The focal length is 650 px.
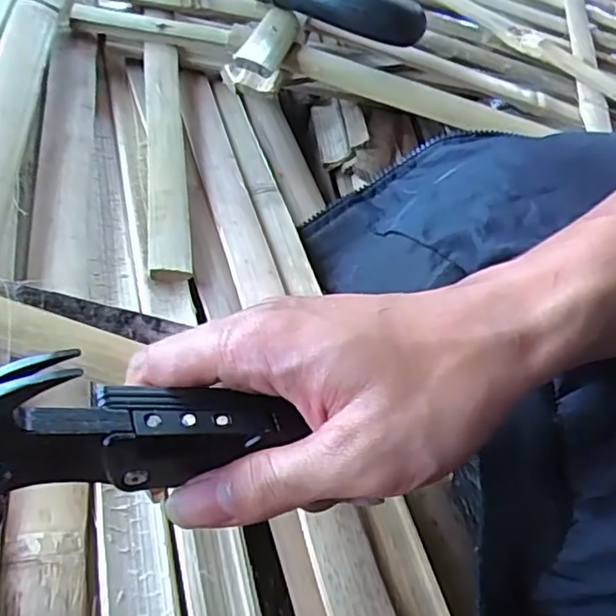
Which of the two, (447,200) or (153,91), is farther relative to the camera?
(153,91)

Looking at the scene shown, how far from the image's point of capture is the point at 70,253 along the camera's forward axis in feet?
1.085

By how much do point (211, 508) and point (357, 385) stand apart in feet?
0.192

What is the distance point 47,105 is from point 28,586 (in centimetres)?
29.5

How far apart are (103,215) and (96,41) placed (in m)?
0.166

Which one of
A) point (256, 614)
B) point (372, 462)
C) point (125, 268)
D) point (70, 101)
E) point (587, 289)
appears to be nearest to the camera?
point (372, 462)

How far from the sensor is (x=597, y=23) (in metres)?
0.670

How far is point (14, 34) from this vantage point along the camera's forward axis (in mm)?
413

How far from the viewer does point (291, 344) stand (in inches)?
7.77

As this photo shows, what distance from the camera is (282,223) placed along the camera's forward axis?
1.342 feet

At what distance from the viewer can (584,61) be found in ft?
1.764

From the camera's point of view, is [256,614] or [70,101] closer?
[256,614]

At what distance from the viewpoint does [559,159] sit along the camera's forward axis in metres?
0.337

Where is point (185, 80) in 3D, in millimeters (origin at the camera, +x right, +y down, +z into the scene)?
(-89, -166, 471)

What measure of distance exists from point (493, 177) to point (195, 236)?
0.561ft

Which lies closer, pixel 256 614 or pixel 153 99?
pixel 256 614

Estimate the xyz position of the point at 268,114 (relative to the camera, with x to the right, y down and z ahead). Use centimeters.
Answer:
(-2.9, -14.2, 47.7)

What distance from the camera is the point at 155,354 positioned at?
21.0 cm

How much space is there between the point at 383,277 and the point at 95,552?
0.654ft

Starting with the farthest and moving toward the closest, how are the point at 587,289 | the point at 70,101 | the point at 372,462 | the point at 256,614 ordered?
the point at 70,101 > the point at 256,614 > the point at 587,289 > the point at 372,462

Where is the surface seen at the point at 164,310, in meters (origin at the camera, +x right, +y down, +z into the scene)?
(-0.075, 0.001, 0.338)

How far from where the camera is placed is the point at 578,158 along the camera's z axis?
0.333m

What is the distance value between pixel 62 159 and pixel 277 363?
0.798 ft
